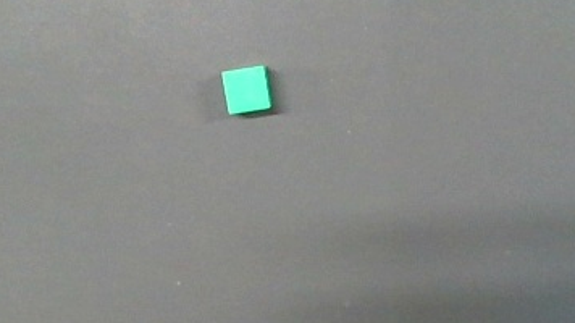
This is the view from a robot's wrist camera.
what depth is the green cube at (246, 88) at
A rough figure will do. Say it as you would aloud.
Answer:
Fifty-two centimetres.
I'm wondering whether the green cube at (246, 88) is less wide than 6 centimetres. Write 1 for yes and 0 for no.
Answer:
1
